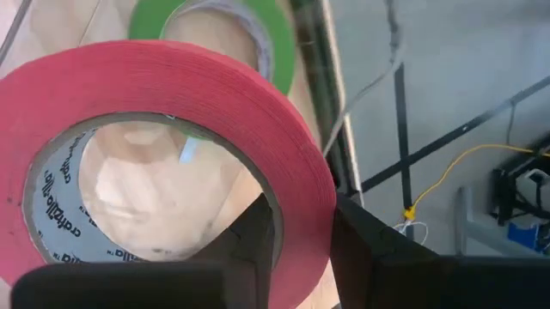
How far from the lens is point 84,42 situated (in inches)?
7.12

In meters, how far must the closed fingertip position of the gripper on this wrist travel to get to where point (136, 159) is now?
0.157

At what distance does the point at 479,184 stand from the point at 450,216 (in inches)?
13.77

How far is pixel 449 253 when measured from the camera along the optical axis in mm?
2182

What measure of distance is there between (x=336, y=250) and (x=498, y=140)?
2582 mm

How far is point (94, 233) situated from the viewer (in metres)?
0.111

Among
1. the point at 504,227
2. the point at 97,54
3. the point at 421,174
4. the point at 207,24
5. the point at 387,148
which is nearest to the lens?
the point at 97,54

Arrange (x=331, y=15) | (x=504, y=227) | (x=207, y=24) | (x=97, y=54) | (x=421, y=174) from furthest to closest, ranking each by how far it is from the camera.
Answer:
(x=504, y=227)
(x=421, y=174)
(x=331, y=15)
(x=207, y=24)
(x=97, y=54)

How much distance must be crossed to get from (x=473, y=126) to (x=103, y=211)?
224.5 cm

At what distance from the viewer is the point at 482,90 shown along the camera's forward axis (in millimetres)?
1800

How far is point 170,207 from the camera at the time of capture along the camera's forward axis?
23.6cm

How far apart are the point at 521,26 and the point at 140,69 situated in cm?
251.9

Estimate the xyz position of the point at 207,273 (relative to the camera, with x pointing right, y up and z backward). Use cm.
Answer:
(-0.8, -1.4, -3.4)

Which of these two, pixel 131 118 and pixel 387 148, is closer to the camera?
pixel 131 118

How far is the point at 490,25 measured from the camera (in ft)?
5.468

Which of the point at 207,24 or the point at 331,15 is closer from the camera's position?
the point at 207,24

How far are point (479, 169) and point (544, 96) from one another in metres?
0.839

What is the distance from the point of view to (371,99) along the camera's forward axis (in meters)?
1.396

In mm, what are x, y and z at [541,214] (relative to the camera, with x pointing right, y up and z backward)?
(2021, -434, -2072)

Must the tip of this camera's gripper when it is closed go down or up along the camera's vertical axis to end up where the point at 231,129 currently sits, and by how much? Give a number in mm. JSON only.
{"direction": "up", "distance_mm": 26}

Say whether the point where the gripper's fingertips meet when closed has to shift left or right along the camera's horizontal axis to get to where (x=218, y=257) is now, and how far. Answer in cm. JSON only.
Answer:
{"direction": "left", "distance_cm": 2.2}

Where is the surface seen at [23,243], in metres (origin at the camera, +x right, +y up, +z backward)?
(-0.079, -0.028, -0.087)

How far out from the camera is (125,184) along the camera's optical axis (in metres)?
0.216

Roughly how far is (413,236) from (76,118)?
7.080 ft

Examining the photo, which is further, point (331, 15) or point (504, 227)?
point (504, 227)

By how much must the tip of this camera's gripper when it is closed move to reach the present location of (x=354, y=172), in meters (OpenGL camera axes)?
(0.079, 0.001, -0.194)

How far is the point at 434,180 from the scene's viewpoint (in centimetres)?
183.0
